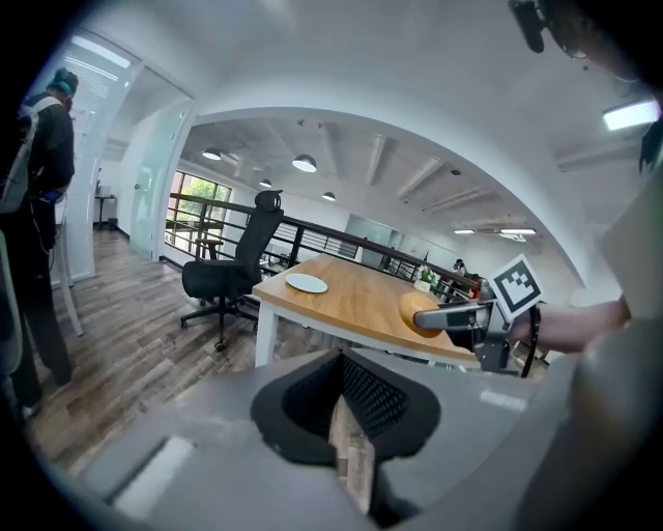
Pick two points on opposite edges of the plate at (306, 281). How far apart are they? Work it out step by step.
Physical span ≈ 15.1 cm
Opposite edges: (286, 279), (327, 287)
Span in the image = sqrt((327 - 286)^2 + (287 - 279)^2) = 42 px
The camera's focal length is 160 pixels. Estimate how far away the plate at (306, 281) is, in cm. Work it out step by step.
Distance = focal length * physical span / span in the image = 160 * 15.1 / 42 = 57.5 cm
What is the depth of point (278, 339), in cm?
121.3
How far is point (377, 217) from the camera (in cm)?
615.0
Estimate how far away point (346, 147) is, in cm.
394.7
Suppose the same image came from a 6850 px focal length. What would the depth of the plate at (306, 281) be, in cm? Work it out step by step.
Distance = focal length * physical span / span in the image = 6850 * 15.1 / 42 = 2462.7 cm
